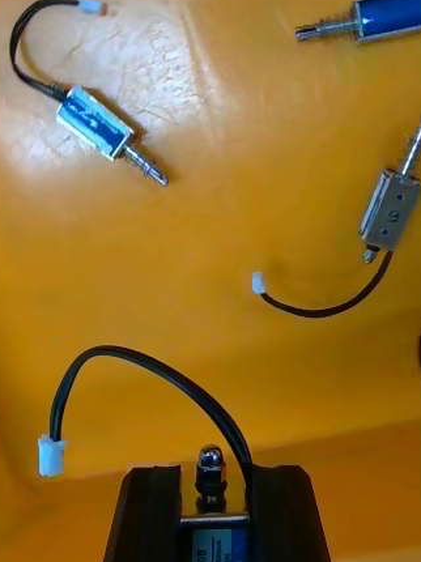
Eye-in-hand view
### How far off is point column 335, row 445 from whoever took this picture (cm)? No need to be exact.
About 25 centimeters

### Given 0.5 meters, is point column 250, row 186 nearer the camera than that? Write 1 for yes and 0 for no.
1

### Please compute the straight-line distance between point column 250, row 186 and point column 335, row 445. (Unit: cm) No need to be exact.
About 13 centimeters

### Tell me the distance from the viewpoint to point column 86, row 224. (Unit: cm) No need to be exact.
About 23 centimeters

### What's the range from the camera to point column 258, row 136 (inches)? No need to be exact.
About 8 inches

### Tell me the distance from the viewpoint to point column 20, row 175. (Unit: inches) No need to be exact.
About 9 inches

